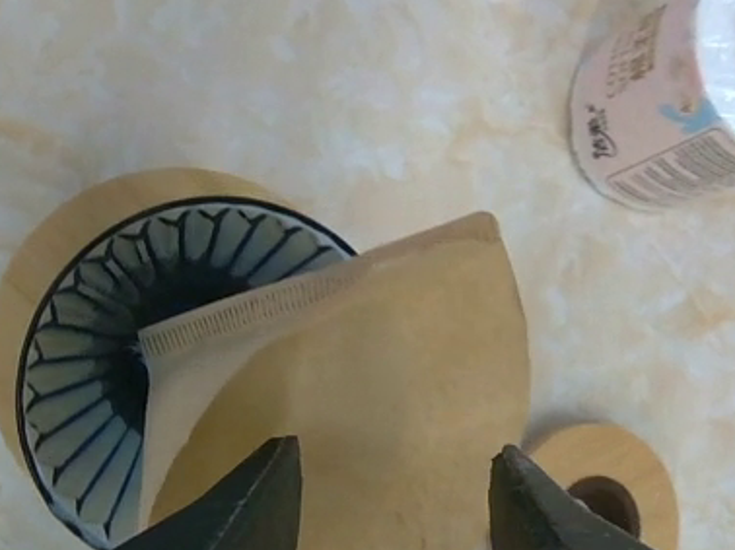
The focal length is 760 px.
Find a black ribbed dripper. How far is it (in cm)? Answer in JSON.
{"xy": [94, 385], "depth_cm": 20.0}
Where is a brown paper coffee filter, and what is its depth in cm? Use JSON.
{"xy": [376, 366], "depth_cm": 16.8}
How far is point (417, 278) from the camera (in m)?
0.165
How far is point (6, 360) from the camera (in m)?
0.221
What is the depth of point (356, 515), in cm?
17.6
